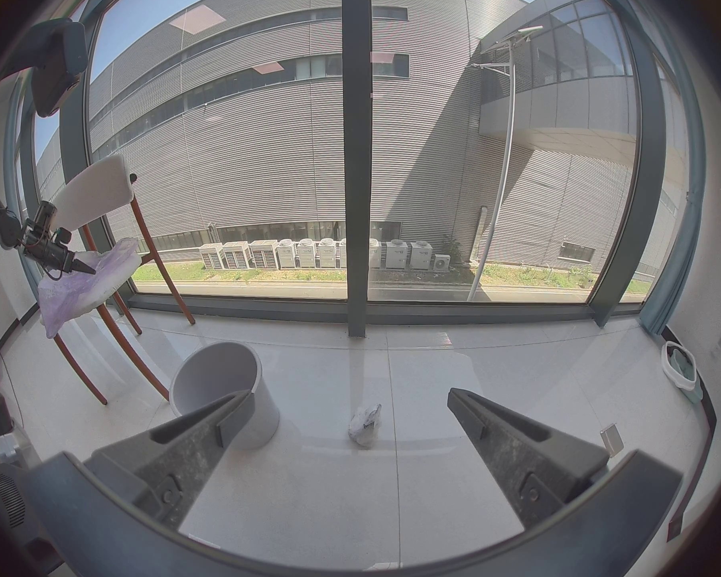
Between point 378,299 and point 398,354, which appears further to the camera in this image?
point 378,299

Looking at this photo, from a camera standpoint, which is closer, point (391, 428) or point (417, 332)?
point (391, 428)

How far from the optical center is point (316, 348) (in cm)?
75.0

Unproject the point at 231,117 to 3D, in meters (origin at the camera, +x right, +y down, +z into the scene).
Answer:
(-0.431, -0.586, 0.505)

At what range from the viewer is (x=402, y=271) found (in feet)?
2.752

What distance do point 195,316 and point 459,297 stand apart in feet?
4.226

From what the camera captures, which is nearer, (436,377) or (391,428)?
(391,428)

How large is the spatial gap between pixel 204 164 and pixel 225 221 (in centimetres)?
24.2

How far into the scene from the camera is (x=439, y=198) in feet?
2.260

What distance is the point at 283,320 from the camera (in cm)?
86.9

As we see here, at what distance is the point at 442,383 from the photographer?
0.629 metres

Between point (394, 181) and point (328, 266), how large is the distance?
1.321 ft

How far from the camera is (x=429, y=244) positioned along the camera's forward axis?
0.779 m

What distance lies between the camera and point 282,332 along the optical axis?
32.09 inches

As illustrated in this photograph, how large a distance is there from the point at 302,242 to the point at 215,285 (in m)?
0.522

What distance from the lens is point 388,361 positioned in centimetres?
70.7

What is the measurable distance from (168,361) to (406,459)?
0.947 meters

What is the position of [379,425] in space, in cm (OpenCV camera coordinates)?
(5.4, 37.8, 51.2)

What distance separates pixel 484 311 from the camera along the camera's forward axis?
86.7 cm

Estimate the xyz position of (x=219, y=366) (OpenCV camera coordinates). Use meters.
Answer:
(-0.375, 0.208, 0.464)

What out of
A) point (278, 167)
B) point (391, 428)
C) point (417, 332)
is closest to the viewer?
point (391, 428)

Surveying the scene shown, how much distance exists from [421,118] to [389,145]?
0.456ft

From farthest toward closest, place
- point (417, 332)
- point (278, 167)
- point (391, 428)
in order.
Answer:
point (417, 332) > point (278, 167) > point (391, 428)
